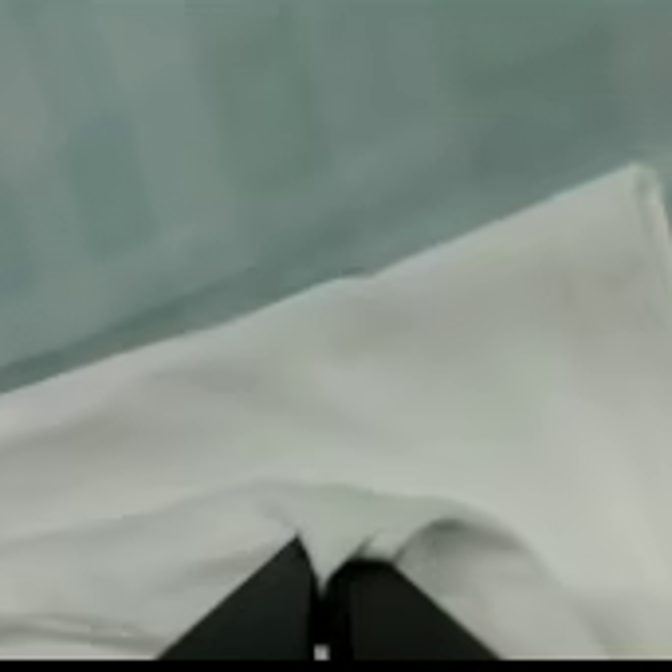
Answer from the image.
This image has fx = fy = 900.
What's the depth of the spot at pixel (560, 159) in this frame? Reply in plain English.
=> From the viewpoint of this photo, the spot at pixel (560, 159) is 205 mm away.
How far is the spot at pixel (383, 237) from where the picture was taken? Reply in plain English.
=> Looking through the camera, the spot at pixel (383, 237) is about 241 mm away.
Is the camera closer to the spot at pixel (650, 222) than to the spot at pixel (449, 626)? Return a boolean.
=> False
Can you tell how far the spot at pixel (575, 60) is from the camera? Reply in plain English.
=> Measured from the camera, the spot at pixel (575, 60) is 198 mm away.
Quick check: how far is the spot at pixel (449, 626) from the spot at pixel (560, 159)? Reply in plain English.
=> The spot at pixel (449, 626) and the spot at pixel (560, 159) sit about 111 mm from each other.
